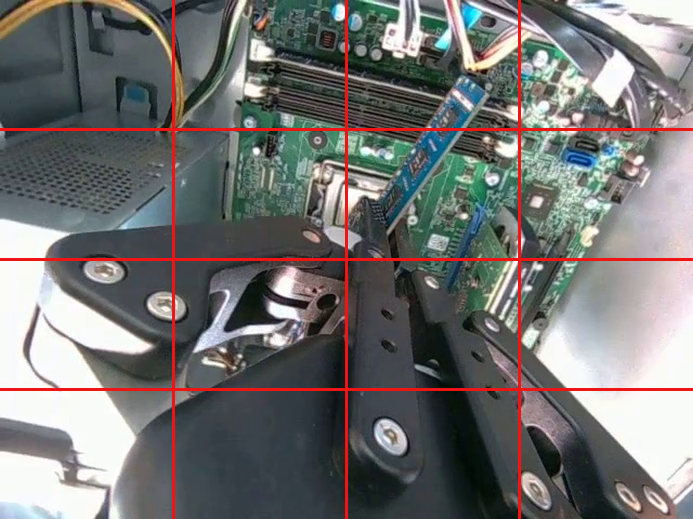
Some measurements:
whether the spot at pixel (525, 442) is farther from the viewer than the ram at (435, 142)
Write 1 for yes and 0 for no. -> 0
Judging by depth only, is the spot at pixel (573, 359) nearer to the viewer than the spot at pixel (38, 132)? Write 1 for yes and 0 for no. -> 0
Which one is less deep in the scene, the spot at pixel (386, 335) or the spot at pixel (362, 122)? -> spot at pixel (386, 335)
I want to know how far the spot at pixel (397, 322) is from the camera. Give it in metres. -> 0.095
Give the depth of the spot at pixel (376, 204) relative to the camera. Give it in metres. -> 0.167
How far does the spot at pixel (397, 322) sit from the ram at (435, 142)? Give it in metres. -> 0.080
